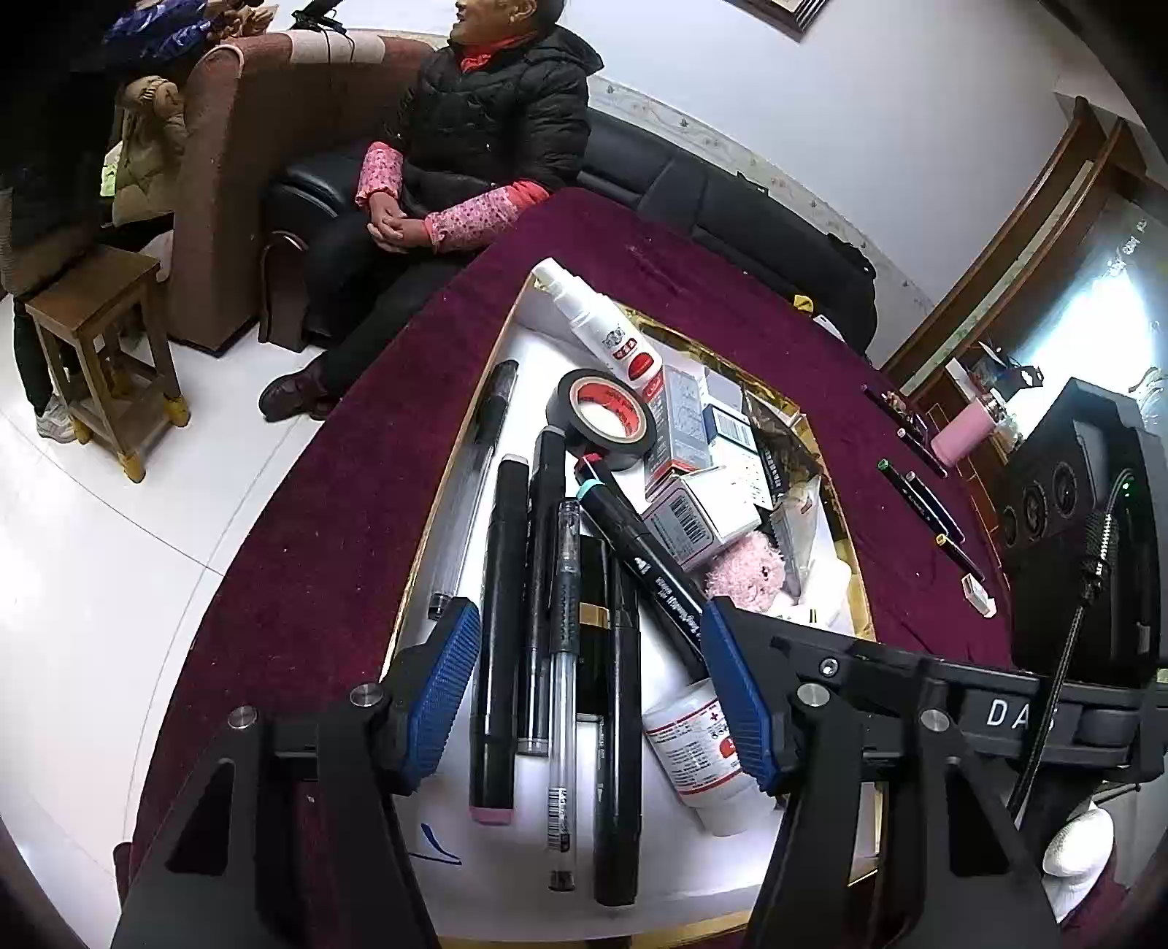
Of the white cylindrical bottle at 598,321 and the black pen at 918,485, the one in front from the camera's view is the white cylindrical bottle.
The camera is separated from the tape roll at 622,443 by 223 millimeters.
The tape roll at 622,443 has a width of 58 millimeters.
The camera sees the dark padded jacket at 509,120 at a depth of 625 millimeters.
